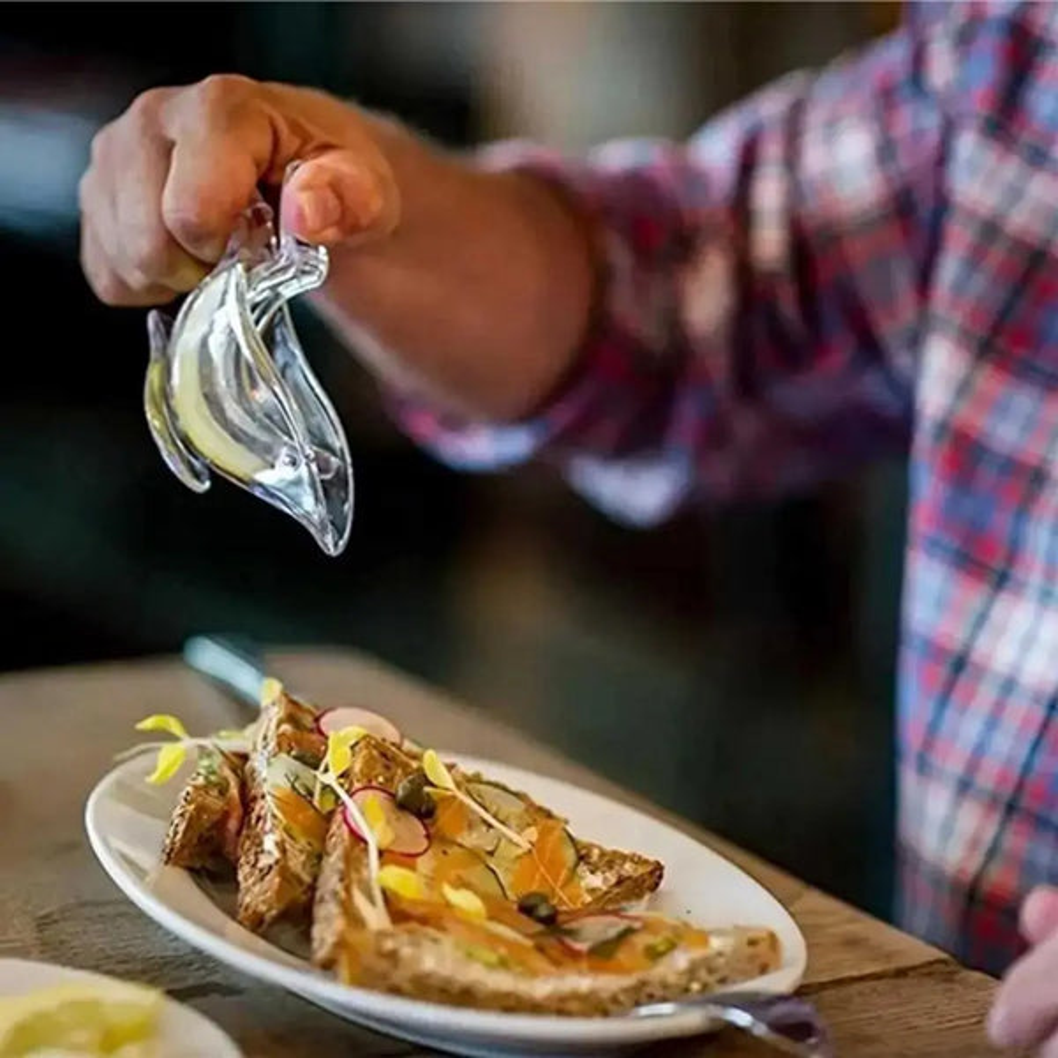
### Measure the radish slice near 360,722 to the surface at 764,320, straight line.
0.52 meters

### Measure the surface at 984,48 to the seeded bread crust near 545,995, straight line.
0.63 meters

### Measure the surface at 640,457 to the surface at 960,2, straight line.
0.29 meters

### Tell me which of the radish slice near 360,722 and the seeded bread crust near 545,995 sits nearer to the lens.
The seeded bread crust

